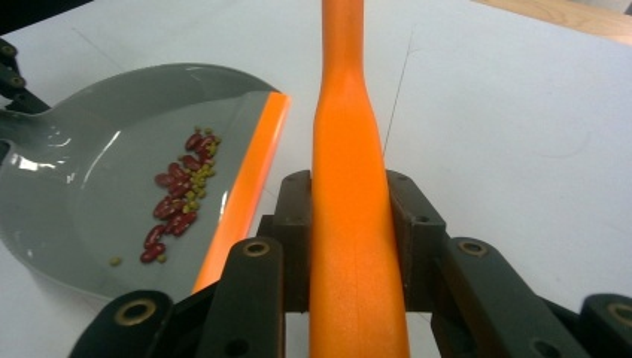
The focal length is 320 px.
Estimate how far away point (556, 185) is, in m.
0.193
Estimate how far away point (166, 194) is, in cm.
21.1
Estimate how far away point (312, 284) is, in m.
0.079
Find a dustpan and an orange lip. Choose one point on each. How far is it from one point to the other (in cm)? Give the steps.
Dustpan: at (90, 163), depth ≈ 23.2 cm
Orange lip: at (246, 179), depth ≈ 21.3 cm
Offset across the image ≈ 11.8 cm
Depth offset = 23.2 − 21.3 = 1.9 cm
Total distance = √(offset across the image² + depth offset²) = √(11.8² + 1.9²) = 12.0 cm
